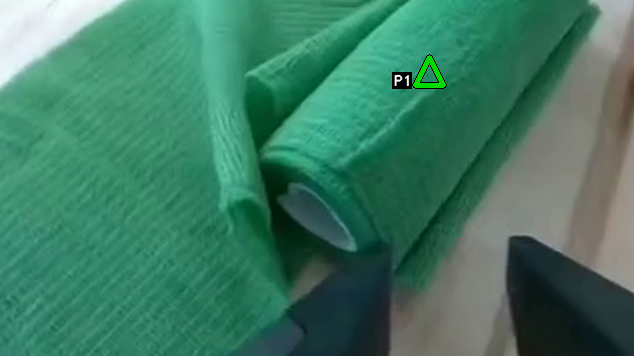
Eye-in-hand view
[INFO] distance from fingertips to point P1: 41 mm
